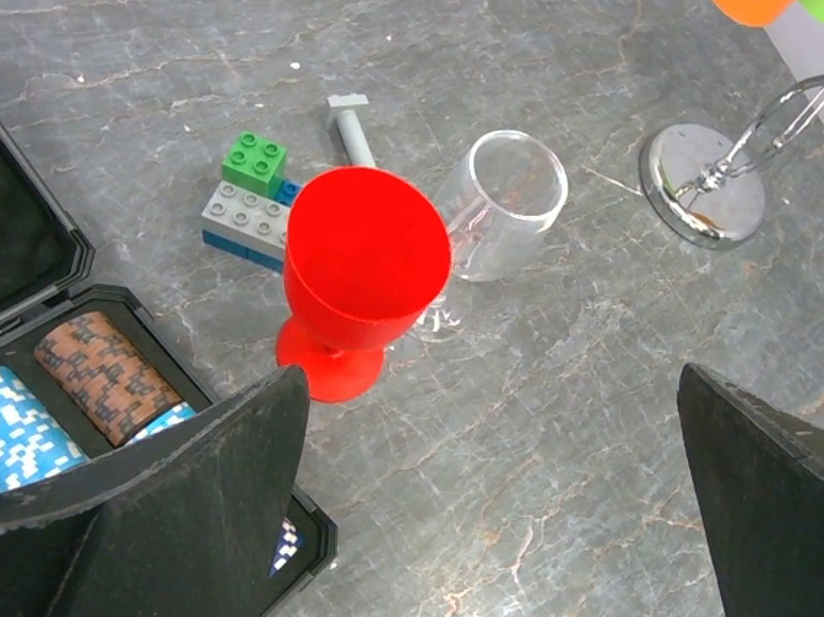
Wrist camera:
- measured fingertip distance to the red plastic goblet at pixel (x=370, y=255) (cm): 23.2
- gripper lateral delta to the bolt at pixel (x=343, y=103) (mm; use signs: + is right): -124
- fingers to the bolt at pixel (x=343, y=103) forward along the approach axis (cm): 35.7
